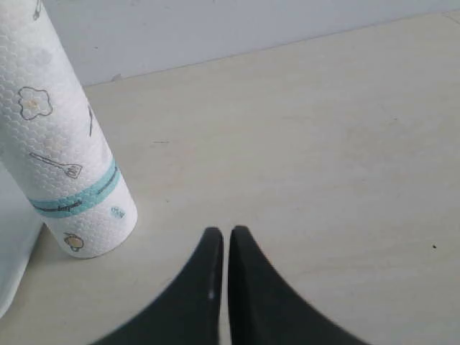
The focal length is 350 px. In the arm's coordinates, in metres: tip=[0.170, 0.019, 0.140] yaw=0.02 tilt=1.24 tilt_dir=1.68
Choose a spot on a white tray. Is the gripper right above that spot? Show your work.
White tray: pixel (19, 223)
Spot straight below the gripper: below the image
Gap right in the image: about -0.266 m
Gap up in the image: about 0.180 m
Image right, in the arm's axes = (cos(yaw), sin(yaw)) = (cos(0.02), sin(0.02)) = (1.000, 0.020)
Image up, in the arm's axes = (-sin(yaw), cos(yaw)) = (-0.020, 1.000)
Move = gap right * image right + gap up * image up = -0.266 * (1.000, 0.020) + 0.180 * (-0.020, 1.000) = (-0.270, 0.175) m
New position = tip + move = (0.170, 0.019) + (-0.270, 0.175) = (-0.100, 0.194) m
Length of the move = sqrt((-0.270)^2 + 0.175^2) = 0.322 m
Lined up (within 0.02 m)? 0.322 >= 0.02, so no
